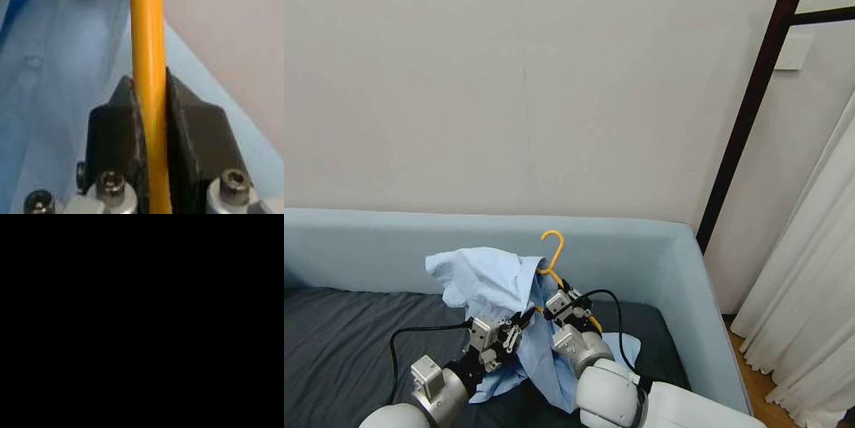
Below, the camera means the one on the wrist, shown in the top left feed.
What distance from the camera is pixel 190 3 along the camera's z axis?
2.013 feet

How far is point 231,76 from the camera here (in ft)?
2.071

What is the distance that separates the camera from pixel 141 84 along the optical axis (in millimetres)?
121

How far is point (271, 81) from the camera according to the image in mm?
618

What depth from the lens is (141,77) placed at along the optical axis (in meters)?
0.121
